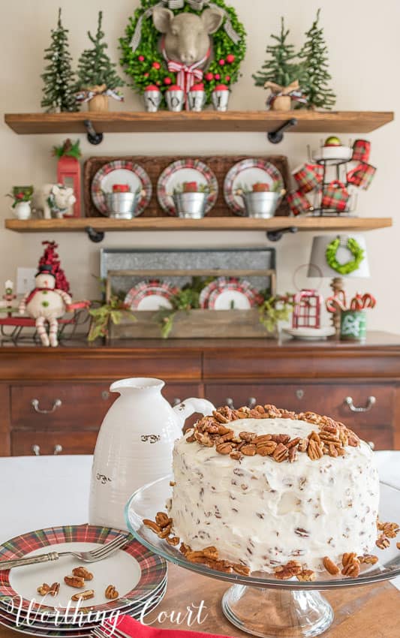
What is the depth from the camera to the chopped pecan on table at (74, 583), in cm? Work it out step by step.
Opposite edges: (63, 580), (84, 584)
True size parallel to the image plane ≈ 2.5 cm
Apparent size = sqrt((84 - 63)^2 + (584 - 580)^2) = 21 px
Focal length ≈ 650 px
Depth = focal length * true size / apparent size = 650 * 2.5 / 21 = 77.4 cm
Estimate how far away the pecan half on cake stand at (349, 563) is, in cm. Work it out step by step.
Opposite edges: (350, 552), (350, 577)
True size parallel to the image plane ≈ 2.8 cm
Apparent size = 577 - 552 = 25 px
Depth = focal length * true size / apparent size = 650 * 2.8 / 25 = 72.8 cm
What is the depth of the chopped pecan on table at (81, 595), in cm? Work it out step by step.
Opposite edges: (71, 599), (94, 592)
True size parallel to the image plane ≈ 2.8 cm
Apparent size = sqrt((94 - 71)^2 + (599 - 592)^2) = 24 px
Depth = focal length * true size / apparent size = 650 * 2.8 / 24 = 75.8 cm
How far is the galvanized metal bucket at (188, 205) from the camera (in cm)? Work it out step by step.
Opposite edges: (174, 203), (206, 203)
True size parallel to the image plane ≈ 13.6 cm
Apparent size = 206 - 174 = 32 px
Depth = focal length * true size / apparent size = 650 * 13.6 / 32 = 276.2 cm
